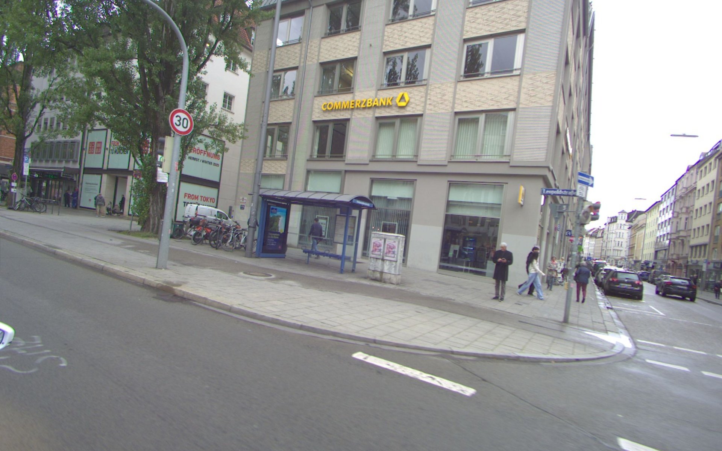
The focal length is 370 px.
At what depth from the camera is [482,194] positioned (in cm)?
1701

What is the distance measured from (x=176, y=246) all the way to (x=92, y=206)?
27716mm

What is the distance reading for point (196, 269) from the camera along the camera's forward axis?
980 centimetres

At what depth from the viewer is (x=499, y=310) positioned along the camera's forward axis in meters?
10.1

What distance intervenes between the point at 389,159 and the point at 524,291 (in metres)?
9.18

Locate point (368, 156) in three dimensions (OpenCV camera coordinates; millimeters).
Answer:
(323, -4048, 19655)

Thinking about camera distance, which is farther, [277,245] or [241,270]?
[277,245]

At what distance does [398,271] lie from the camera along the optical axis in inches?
470

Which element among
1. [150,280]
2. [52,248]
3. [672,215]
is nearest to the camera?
[150,280]

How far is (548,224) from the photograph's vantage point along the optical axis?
19.0m

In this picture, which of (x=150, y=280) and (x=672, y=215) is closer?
(x=150, y=280)

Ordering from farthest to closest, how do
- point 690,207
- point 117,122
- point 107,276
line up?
point 690,207 > point 117,122 > point 107,276

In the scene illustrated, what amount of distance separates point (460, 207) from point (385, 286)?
813cm

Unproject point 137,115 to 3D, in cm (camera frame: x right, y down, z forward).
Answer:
(-997, -512, 1646)

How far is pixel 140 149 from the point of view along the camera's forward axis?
18012 mm

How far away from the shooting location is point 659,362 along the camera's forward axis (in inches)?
263

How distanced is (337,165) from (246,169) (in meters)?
7.41

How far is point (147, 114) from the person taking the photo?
16.9m

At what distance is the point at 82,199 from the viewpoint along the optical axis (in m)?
36.4

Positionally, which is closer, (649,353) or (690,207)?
(649,353)

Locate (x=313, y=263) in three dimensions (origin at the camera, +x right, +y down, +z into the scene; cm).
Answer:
(-200, 107, 1506)

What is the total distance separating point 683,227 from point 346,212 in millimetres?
67090

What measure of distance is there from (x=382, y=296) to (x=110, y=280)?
237 inches
